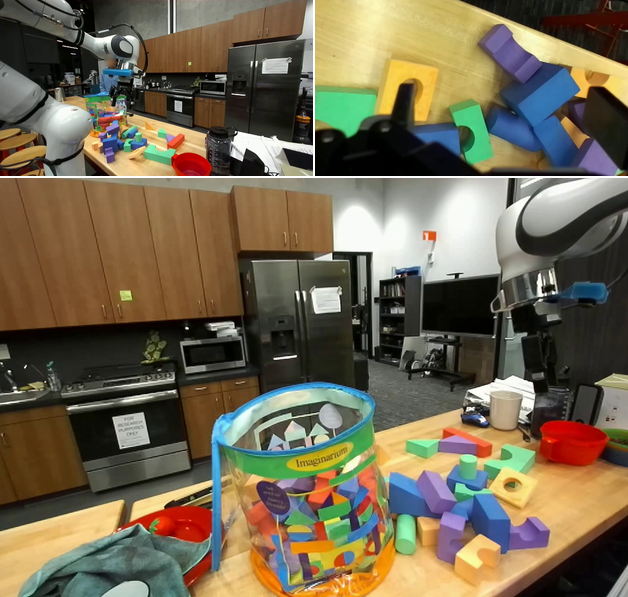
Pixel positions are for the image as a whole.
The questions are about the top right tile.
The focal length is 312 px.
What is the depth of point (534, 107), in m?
0.380
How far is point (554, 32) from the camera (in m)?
1.562
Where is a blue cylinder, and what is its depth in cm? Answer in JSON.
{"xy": [514, 130], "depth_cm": 41.8}
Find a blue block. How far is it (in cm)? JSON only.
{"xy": [548, 97], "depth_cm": 38.2}
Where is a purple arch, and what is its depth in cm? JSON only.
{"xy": [511, 53], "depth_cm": 42.4}
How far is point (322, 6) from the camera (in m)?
0.421
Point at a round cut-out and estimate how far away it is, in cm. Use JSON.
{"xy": [480, 130], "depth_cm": 41.7}
